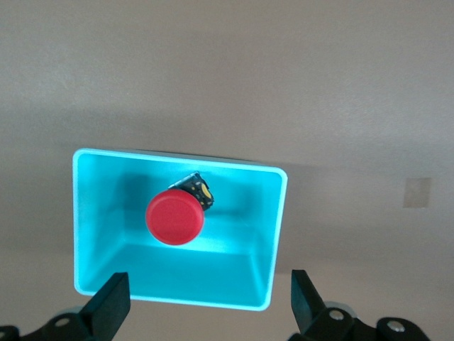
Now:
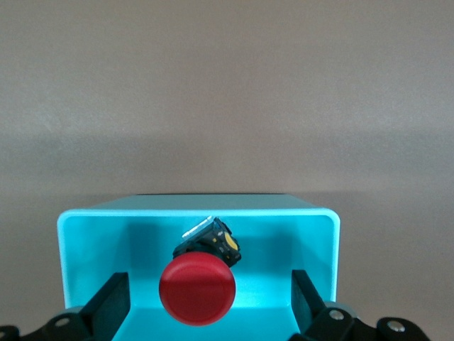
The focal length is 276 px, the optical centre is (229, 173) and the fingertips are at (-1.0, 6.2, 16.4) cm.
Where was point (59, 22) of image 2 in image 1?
out of view
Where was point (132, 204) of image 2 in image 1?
[131, 152]
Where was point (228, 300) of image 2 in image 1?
[197, 227]
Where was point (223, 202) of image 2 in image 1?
[204, 158]
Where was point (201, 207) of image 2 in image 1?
[186, 157]
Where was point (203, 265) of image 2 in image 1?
[180, 199]
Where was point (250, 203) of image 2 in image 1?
[223, 162]
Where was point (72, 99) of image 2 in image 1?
[86, 62]
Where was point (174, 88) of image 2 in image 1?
[174, 63]
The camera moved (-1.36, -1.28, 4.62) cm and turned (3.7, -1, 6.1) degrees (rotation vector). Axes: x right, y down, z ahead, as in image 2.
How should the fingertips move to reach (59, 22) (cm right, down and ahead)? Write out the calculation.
Same point in image 1: out of view, so can't triangulate
Estimated depth ≈ 19.7 cm
Right of the camera = (x − centre x) × depth ÷ focal length = (59 − 229) × 19.7 ÷ 276 = -12.1 cm
Down from the camera = (y − centre y) × depth ÷ focal length = (22 − 173) × 19.7 ÷ 276 = -10.8 cm
From the fingertips = (right, down, depth) − fingertips = (-12.1, -10.8, 19.7) − (-1.0, 6.2, 16.4) = (-11.1, -17.0, 3.3) cm
Would the fingertips close on that exact spot? no
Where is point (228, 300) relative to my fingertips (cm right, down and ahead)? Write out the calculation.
Same point in image 1: (197, 227)
Lens distortion: small
Corrected for the turn = (197, 227) rotated by (-3.7, 1, -6.1) degrees = (208, 249)
Shift in y = 249 − 300 = -51 px
Pixels from centre = 249 − 173 = 76 px
Depth = (focal length × move down − pixels from centre × move ahead) ÷ shift = (276 × (-1.28) − 76 × 4.62) ÷ (-51) = (-353.28 − 351.12) ÷ (-51) = -704.4 ÷ (-51) = 13.8 cm
Right of the camera = (x − centre x) × depth ÷ focal length = (228 − 229) × 13.8 ÷ 276 = -0.1 cm
Down from the camera = (y − centre y) × depth ÷ focal length = (300 − 173) × 13.8 ÷ 276 = 6.4 cm
From the fingertips = (right, down, depth) − fingertips = (-0.1, 6.4, 13.8) − (-1.0, 6.2, 16.4) = (0.9, 0.2, -2.6) cm
Would the fingertips close on that exact spot? maybe
